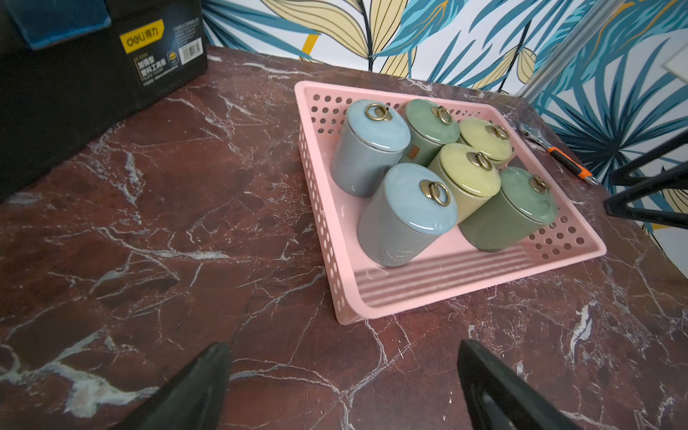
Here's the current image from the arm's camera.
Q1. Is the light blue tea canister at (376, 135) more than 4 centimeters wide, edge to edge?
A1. Yes.

